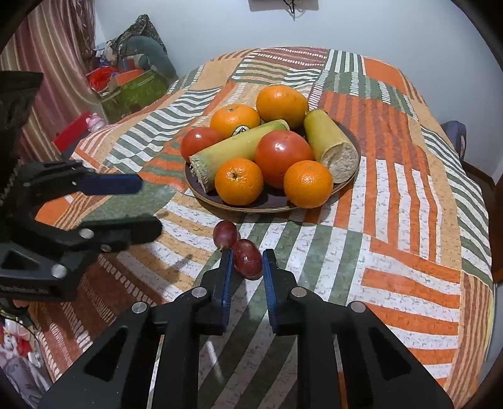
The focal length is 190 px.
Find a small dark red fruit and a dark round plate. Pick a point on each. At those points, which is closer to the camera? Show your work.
Small dark red fruit: pixel (247, 256), depth: about 12.2 cm
Dark round plate: pixel (273, 200), depth: about 15.8 cm
Comparison: 12.2 < 15.8
Answer: small dark red fruit
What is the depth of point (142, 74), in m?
1.075
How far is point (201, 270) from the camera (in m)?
0.139
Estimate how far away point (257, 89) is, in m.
0.349
